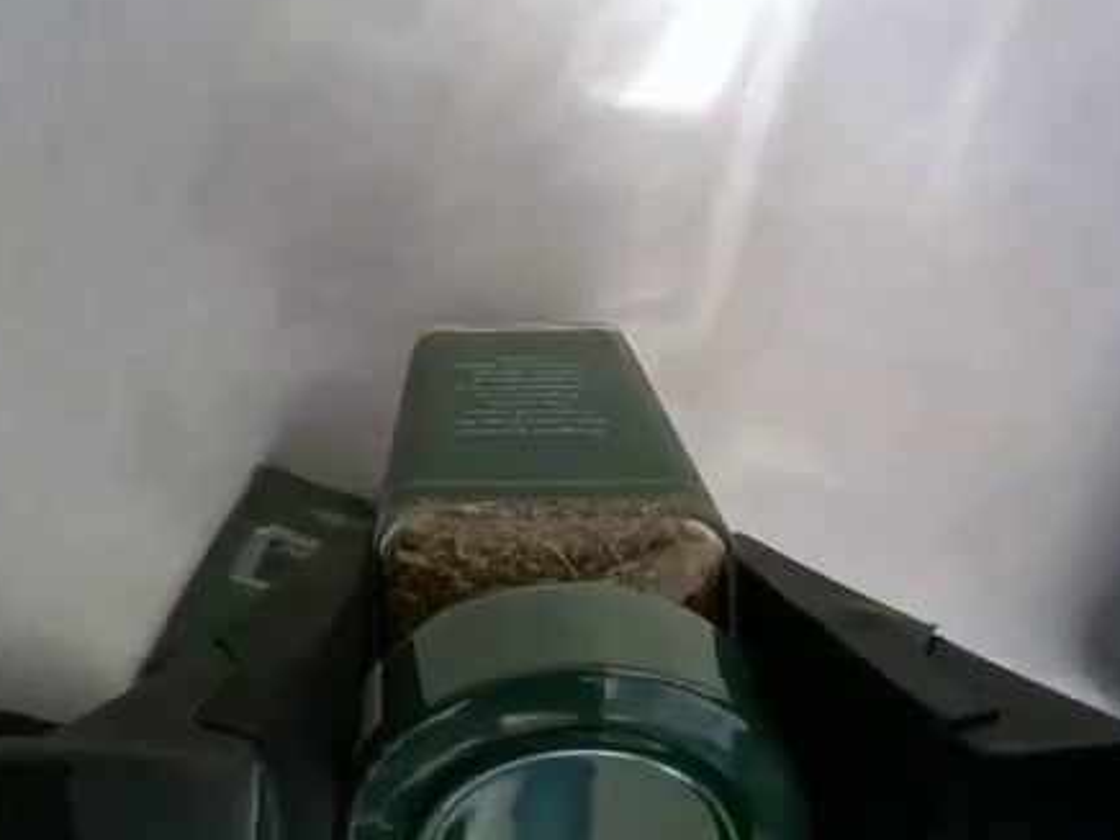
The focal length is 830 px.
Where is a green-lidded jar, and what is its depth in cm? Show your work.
Position in the image: (571, 756)
Endpoints: (366, 733), (766, 733)
Size in pixels = 766 − 366 = 400 px
Physical size ≈ 3.5 cm
Distance = focal length × physical size ÷ size in pixels = 830 × 3.5 ÷ 400 = 7.3 cm
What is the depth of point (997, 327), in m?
0.189
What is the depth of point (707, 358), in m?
0.191
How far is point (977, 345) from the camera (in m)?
0.191
